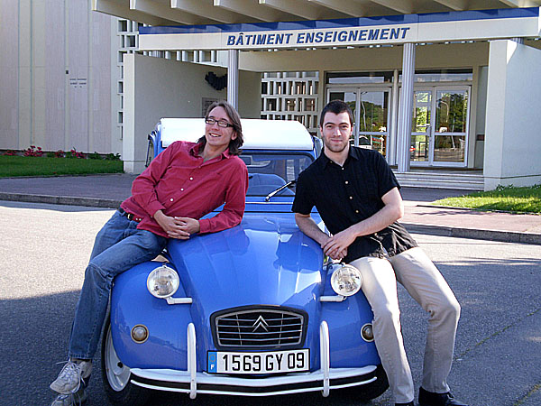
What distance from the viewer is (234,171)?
472cm

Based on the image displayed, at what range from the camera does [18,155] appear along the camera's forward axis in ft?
103

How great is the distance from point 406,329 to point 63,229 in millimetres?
6717

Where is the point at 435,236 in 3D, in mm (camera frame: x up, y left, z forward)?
(-565, -2749, 11219)

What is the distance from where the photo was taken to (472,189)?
1847 cm

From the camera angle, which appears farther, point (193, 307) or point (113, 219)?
point (113, 219)

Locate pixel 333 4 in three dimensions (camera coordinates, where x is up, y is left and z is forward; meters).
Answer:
(5.68, -1.79, 19.19)

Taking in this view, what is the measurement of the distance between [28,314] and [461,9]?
54.4 feet

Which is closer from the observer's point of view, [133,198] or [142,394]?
[142,394]

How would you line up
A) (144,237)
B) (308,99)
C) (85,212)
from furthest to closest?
(308,99) → (85,212) → (144,237)

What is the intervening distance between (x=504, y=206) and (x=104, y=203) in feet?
27.6

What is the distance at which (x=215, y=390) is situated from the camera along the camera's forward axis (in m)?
3.49

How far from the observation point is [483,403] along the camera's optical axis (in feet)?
13.5

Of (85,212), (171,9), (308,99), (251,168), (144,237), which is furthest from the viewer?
(308,99)

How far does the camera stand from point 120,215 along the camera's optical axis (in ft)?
16.4

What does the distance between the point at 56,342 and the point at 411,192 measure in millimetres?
13739

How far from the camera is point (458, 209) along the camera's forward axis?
13.9 metres

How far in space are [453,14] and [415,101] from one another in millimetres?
6256

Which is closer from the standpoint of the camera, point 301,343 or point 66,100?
point 301,343

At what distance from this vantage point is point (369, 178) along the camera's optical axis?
14.4ft

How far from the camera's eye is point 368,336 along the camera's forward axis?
3.79m

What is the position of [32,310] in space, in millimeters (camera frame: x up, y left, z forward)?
(-962, 2121, 5996)

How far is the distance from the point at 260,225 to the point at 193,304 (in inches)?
45.5
